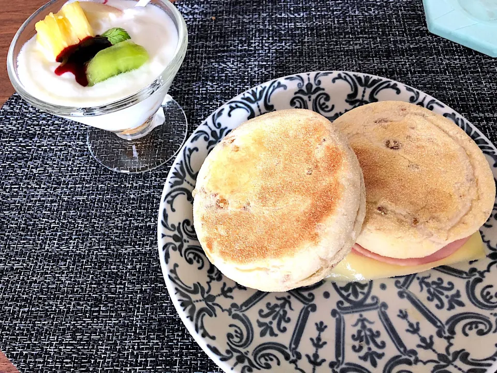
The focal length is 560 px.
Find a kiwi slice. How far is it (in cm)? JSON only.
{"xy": [115, 61], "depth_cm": 29.6}
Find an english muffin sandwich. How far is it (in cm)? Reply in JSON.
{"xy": [280, 200], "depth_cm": 27.4}
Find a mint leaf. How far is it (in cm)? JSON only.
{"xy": [116, 35], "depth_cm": 30.6}
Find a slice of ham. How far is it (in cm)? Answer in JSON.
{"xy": [413, 261], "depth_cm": 29.0}
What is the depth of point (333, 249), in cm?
26.4
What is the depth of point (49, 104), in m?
0.294
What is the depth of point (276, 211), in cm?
27.2
